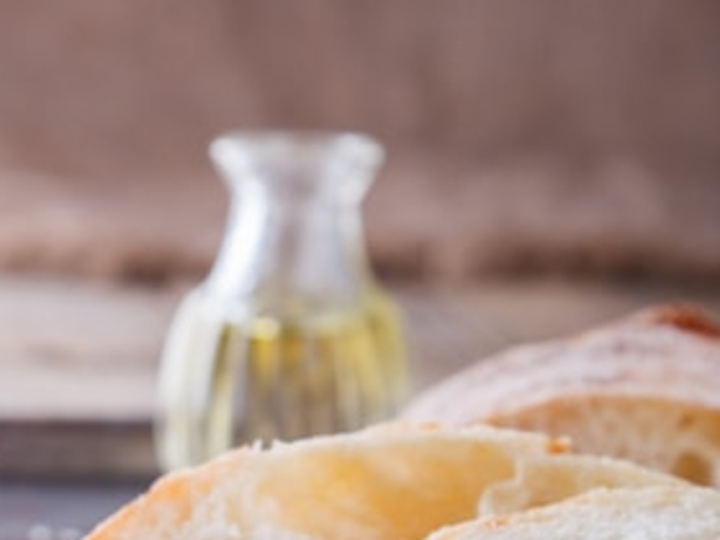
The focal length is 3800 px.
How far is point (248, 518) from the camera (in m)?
0.755
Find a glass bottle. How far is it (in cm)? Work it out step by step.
Location: (284, 304)
Endpoints: (250, 441), (327, 135)
Apparent size = sqrt((327 - 250)^2 + (441 - 135)^2) = 316 px
Real size: about 8.3 cm
Depth = focal length * real size / apparent size = 3800 * 8.3 / 316 = 99.8 cm
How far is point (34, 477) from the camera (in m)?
1.019
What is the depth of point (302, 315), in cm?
99.9
